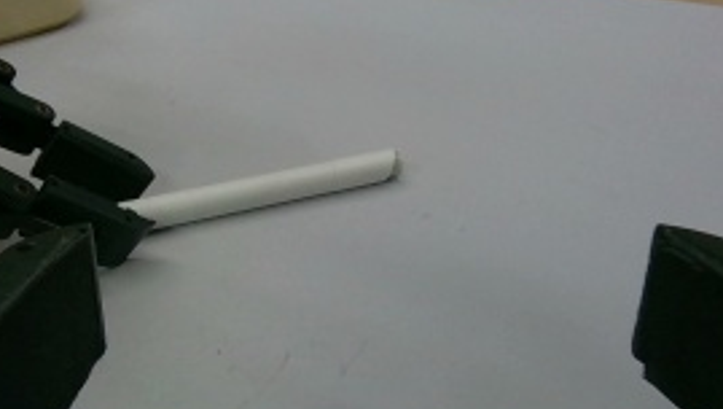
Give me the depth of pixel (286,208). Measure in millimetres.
232
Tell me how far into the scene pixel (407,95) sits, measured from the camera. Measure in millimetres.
291
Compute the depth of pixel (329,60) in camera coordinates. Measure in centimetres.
31.9
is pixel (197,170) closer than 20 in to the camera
yes
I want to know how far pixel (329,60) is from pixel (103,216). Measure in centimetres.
16.7
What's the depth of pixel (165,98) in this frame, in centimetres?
29.3
